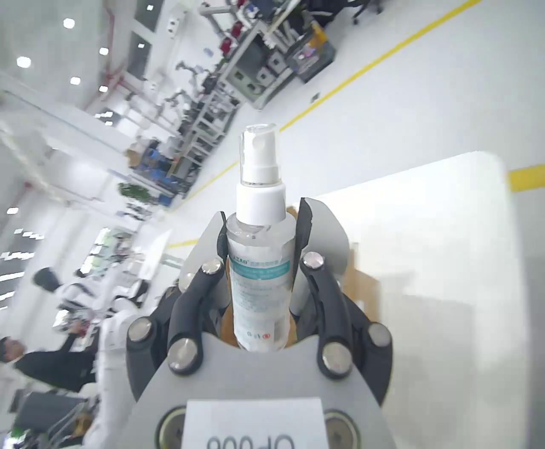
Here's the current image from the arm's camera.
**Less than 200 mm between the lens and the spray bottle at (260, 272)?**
Yes

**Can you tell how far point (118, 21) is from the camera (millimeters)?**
Approximately 4372 mm

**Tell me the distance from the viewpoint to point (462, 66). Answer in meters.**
Approximately 1.151 m

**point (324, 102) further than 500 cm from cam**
No

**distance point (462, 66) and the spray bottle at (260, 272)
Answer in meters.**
Approximately 1.968 m

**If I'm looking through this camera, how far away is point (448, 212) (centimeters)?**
Approximately 35.8 cm

